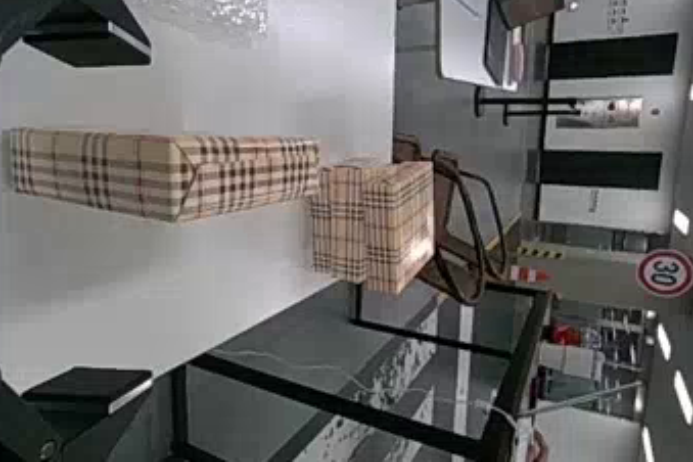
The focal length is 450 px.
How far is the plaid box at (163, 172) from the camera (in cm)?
15.9
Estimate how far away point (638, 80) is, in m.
8.19
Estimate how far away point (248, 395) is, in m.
1.66
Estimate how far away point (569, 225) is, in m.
9.13
